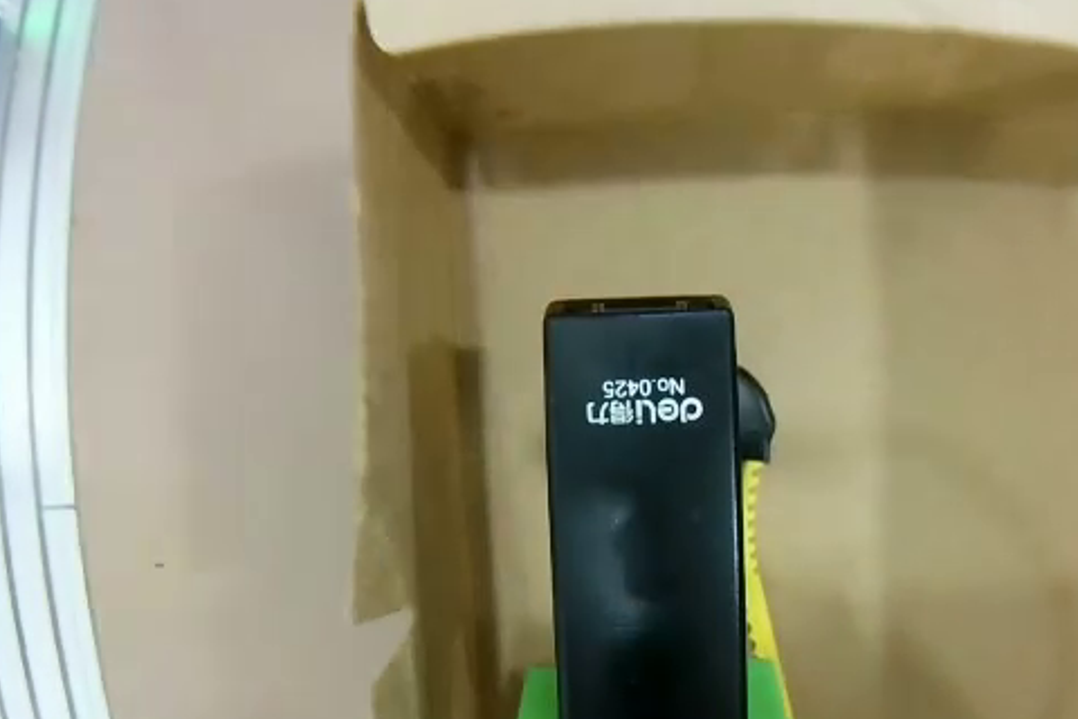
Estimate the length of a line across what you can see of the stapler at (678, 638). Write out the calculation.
Physical span: about 2.6 cm
Endpoints: (556, 641), (745, 637)
Span in pixels = sqrt((745 - 556)^2 + (641 - 637)^2) = 189 px
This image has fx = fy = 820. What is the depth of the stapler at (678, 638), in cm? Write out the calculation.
Distance from the camera = focal length * physical span / span in pixels = 820 * 2.6 / 189 = 11.3 cm
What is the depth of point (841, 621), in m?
0.21
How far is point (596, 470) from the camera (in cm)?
11.0
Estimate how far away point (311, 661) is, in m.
0.21
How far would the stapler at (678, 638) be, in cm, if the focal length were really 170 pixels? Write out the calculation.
Distance from the camera = focal length * physical span / span in pixels = 170 * 2.6 / 189 = 2.3 cm
